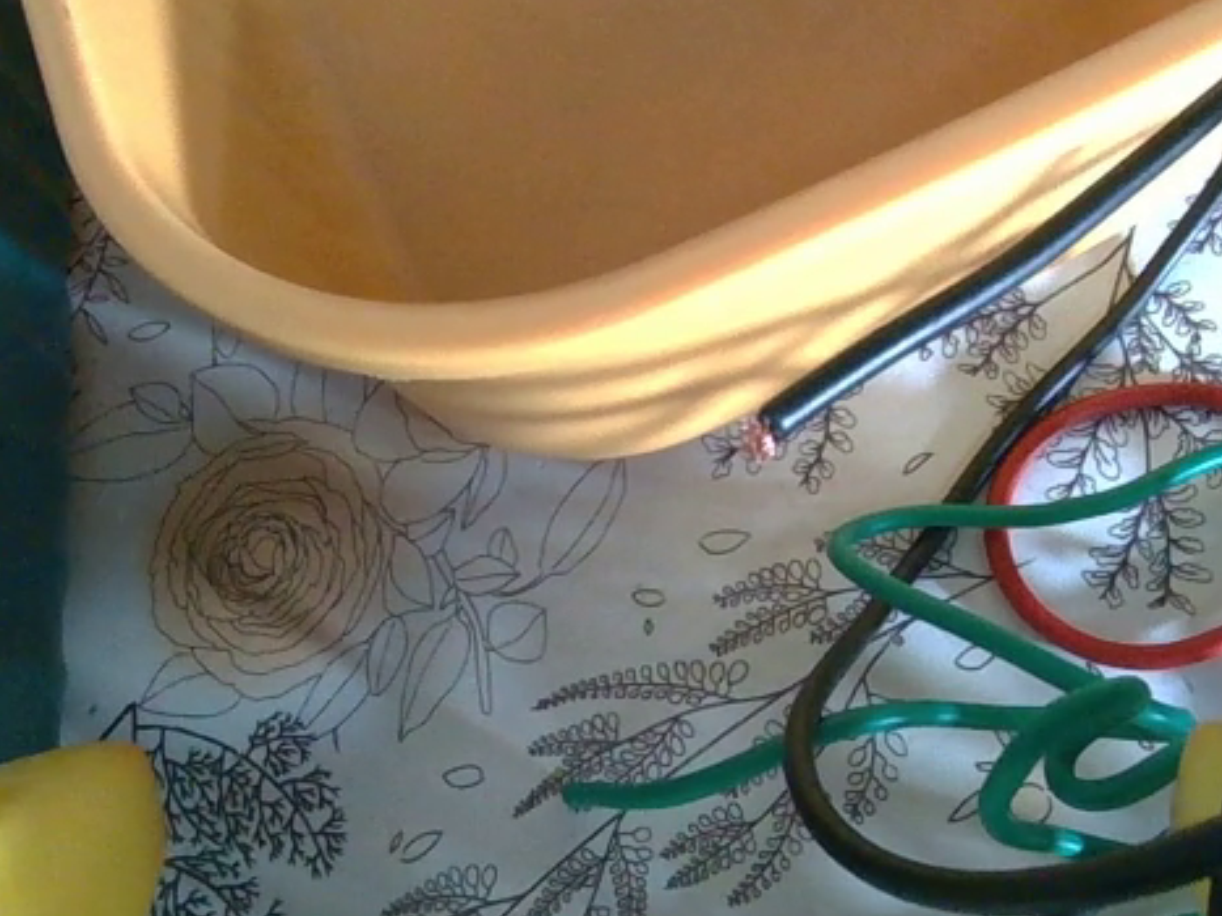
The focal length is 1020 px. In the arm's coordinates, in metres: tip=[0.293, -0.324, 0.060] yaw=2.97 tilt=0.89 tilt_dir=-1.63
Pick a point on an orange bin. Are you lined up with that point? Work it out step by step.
Orange bin: at (663, 74)
Going straight down, the gripper lands at: (707, 811)
Gap right in the image ≈ -0.003 m
Gap up in the image ≈ 0.115 m
Image right, in the arm's axes = (cos(yaw), sin(yaw)) = (cos(2.97), sin(2.97)) = (-0.985, 0.171)
Image up, in the arm's axes = (-sin(yaw), cos(yaw)) = (-0.171, -0.985)
Move = gap right · image right + gap up · image up = -0.003 · (-0.985, 0.171) + 0.115 · (-0.171, -0.985) = (-0.017, -0.114) m
New position = tip + move = (0.293, -0.324) + (-0.017, -0.114) = (0.276, -0.438) m
Distance to move = √((-0.017)² + (-0.114)²) = 0.115 m
Lined up (within 0.02 m)? 0.115 ≥ 0.02, so no
